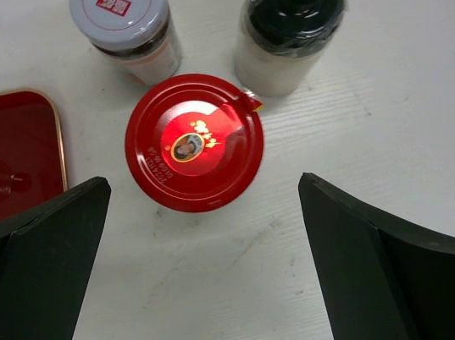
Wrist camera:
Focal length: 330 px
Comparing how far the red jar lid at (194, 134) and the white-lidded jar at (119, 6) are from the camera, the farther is the white-lidded jar.
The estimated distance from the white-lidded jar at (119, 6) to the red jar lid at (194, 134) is 11 cm.
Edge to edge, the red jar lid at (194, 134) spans 6 cm.
